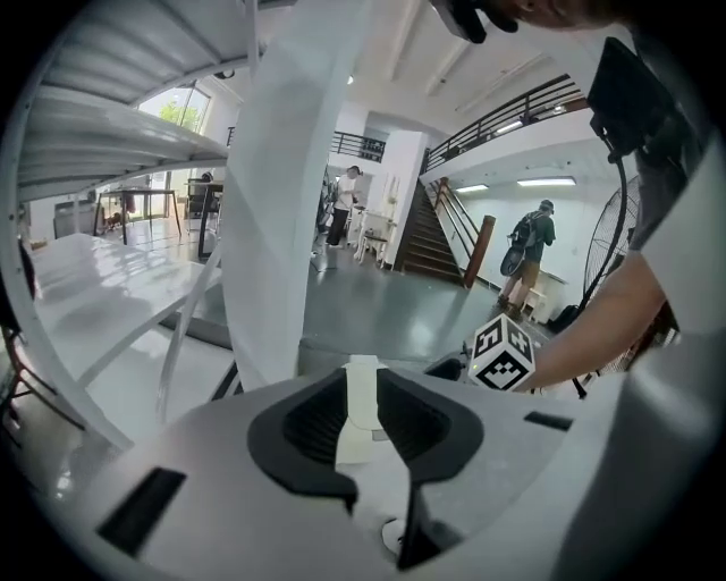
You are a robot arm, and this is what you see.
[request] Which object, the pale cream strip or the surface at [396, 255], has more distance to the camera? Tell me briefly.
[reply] That's the surface at [396, 255].
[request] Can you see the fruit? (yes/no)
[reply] No.
